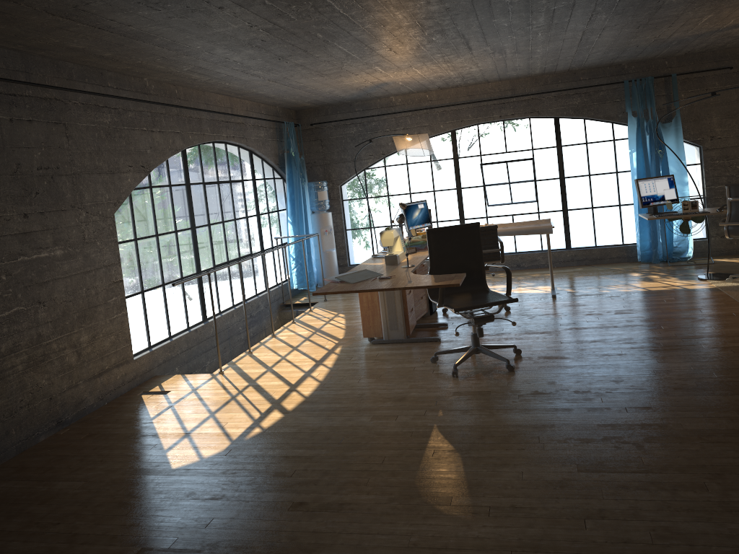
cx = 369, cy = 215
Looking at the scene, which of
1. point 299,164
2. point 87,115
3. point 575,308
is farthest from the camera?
point 299,164

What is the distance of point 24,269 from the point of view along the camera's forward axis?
13.3 ft

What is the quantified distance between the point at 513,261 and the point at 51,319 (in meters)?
5.90

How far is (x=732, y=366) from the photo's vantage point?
4.04 meters

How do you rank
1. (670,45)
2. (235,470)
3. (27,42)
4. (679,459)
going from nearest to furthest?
(679,459), (235,470), (27,42), (670,45)

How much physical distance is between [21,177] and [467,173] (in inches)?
759

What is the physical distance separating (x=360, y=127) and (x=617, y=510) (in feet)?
22.5

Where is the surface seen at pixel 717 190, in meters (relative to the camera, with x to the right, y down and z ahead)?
(4.30, -0.31, 7.86)

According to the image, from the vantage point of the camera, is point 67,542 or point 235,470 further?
point 235,470

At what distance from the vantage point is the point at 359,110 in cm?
888

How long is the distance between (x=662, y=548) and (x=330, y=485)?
1.45m

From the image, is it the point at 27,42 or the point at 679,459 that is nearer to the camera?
the point at 679,459

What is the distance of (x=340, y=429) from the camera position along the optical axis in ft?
12.2

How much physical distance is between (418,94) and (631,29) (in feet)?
11.0

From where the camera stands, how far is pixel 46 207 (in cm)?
430

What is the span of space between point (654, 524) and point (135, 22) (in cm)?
369

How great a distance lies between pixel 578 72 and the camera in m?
8.14

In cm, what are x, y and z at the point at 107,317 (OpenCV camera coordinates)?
(-197, 77, 480)

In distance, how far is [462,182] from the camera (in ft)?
73.8

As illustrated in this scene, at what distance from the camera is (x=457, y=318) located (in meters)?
6.15

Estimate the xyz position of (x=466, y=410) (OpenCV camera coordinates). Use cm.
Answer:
(58, 117, 379)

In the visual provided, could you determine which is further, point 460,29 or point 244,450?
point 460,29

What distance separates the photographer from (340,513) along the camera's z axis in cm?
278
